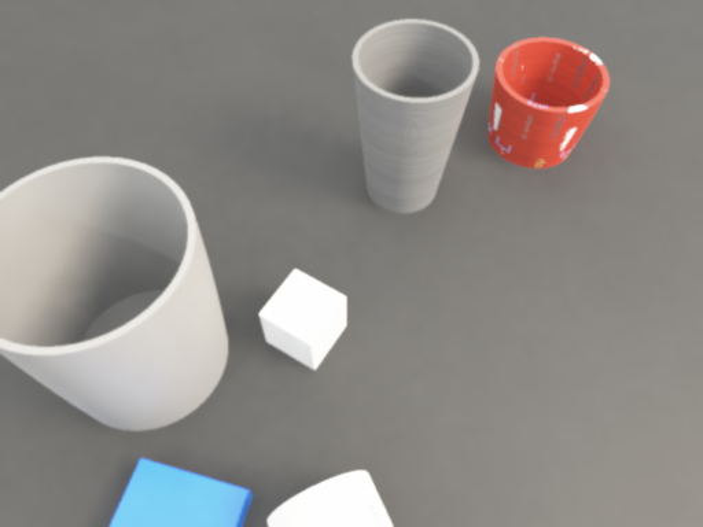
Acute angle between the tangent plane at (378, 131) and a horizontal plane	84 degrees
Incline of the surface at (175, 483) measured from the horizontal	0 degrees
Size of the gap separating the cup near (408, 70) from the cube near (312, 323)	8.2 centimetres
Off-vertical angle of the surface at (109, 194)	2 degrees
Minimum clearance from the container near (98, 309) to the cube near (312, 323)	2.0 centimetres
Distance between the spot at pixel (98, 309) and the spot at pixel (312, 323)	13.1 centimetres
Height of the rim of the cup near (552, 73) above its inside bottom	5.1 centimetres
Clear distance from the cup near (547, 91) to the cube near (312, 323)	16.6 centimetres
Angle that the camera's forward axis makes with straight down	33 degrees
